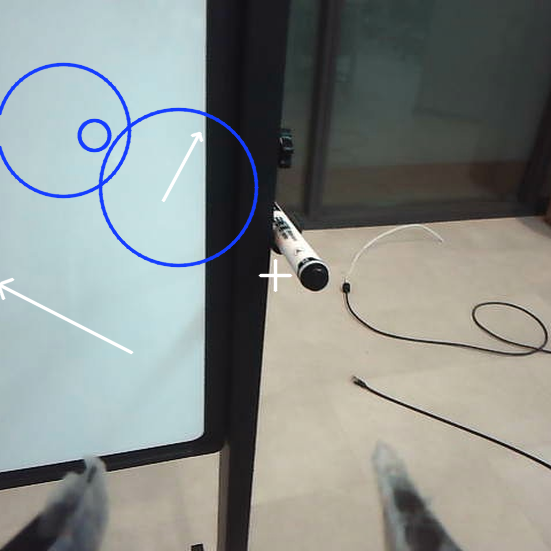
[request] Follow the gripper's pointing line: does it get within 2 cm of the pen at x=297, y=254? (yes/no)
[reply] no
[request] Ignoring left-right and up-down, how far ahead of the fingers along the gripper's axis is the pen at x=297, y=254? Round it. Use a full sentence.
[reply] Ignoring sideways offset, the pen at x=297, y=254 is ahead of the fingertips along the gripper's pointing direction by 17 cm.
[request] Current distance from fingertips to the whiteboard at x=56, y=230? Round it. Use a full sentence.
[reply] The whiteboard at x=56, y=230 is located 22 cm from the end effector's fingertips.
